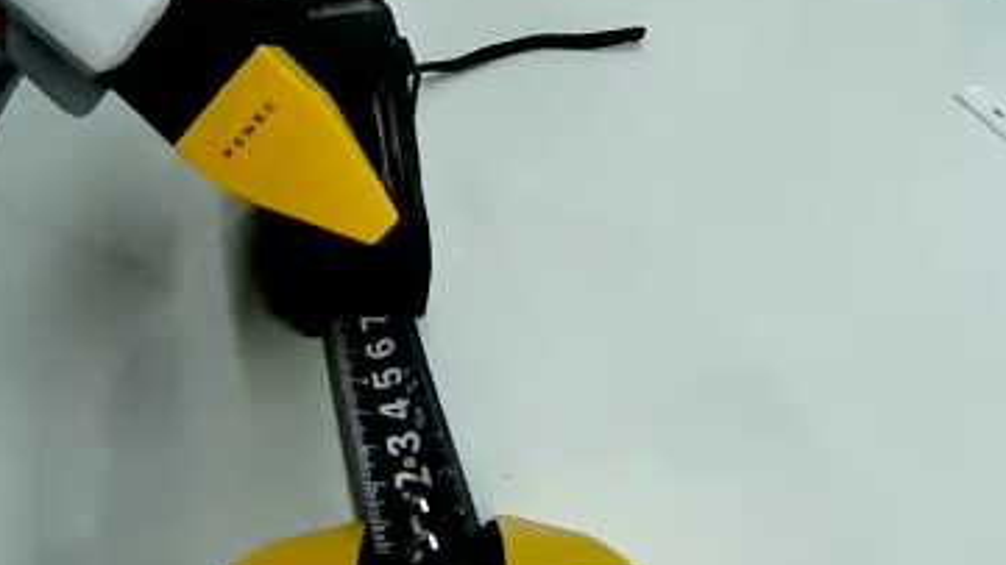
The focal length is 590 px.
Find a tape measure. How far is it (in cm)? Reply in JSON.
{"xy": [408, 477], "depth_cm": 11.8}
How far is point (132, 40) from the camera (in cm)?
9.7
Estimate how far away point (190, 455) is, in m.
0.142
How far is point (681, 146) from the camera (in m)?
0.223
